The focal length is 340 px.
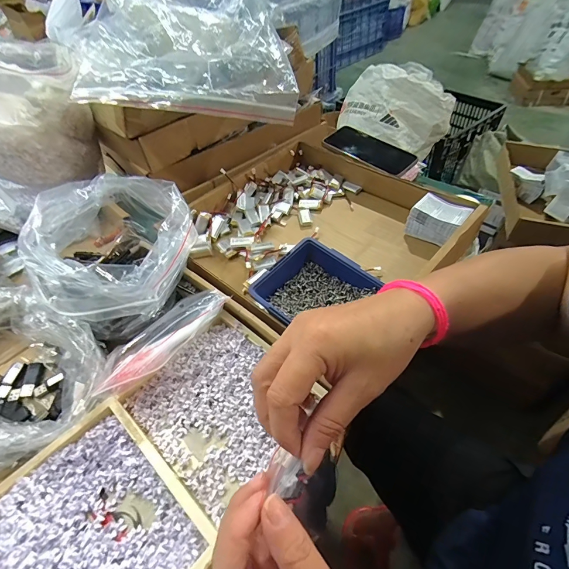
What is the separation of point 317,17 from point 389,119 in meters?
0.674

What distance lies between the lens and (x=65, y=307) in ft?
1.220

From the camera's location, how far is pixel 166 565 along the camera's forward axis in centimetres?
27.7

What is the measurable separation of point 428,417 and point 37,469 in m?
0.512

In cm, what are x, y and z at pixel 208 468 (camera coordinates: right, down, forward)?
(-7.5, 18.0, 33.1)

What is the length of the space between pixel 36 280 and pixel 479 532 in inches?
22.14

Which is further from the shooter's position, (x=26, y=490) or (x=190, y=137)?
(x=190, y=137)

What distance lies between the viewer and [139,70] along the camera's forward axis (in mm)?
463

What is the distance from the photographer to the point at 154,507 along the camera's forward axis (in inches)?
12.31

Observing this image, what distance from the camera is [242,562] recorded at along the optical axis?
0.165 metres

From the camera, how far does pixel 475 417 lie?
45.40 inches

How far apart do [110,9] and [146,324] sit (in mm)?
454

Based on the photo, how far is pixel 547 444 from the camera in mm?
680

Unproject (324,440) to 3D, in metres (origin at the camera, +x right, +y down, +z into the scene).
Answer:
(0.023, 0.090, 0.195)

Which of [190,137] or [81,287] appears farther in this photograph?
[190,137]

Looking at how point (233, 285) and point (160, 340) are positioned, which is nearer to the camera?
point (160, 340)

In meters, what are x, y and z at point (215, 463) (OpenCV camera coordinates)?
(-0.068, 0.176, 0.333)

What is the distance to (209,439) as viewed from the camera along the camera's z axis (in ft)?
1.151

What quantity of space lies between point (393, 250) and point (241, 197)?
0.275 meters

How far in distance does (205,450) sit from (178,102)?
0.438 metres

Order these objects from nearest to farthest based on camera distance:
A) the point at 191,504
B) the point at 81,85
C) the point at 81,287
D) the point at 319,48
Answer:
the point at 191,504, the point at 81,287, the point at 81,85, the point at 319,48

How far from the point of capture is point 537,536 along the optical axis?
0.710 ft

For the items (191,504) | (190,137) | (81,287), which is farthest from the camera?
(190,137)
